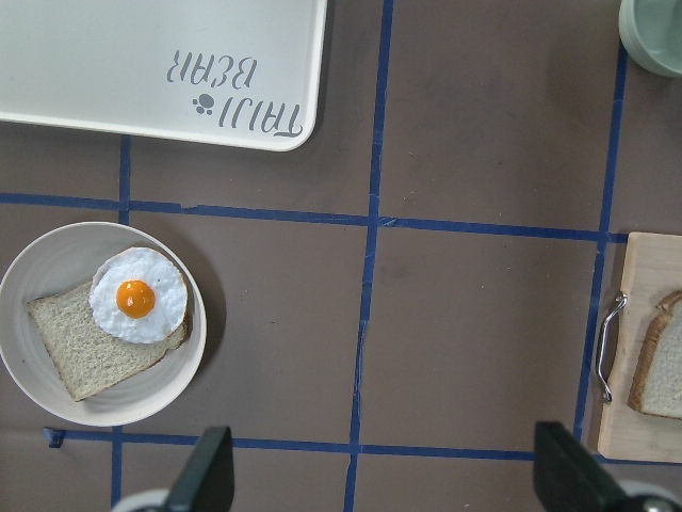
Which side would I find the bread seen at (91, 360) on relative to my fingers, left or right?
left
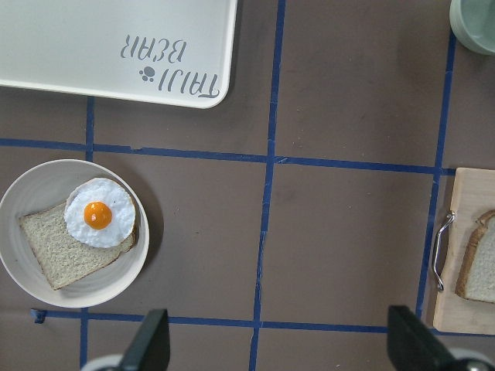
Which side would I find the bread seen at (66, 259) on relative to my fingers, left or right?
left
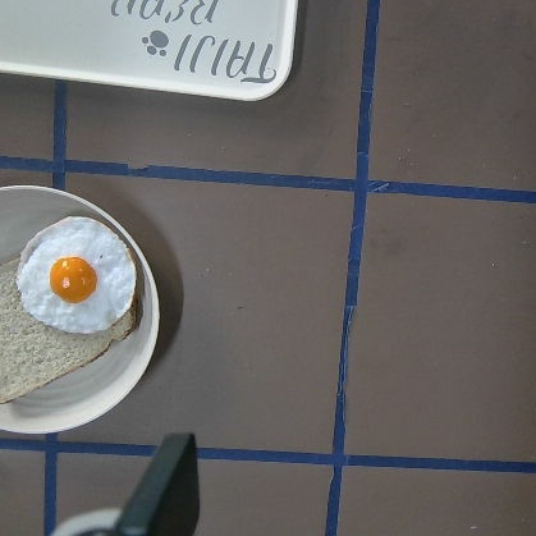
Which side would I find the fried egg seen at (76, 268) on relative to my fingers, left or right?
left
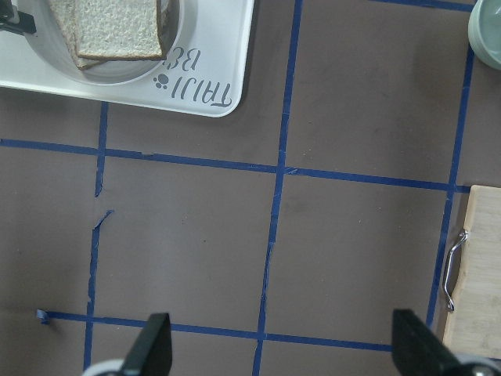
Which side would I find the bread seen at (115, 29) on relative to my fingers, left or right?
left
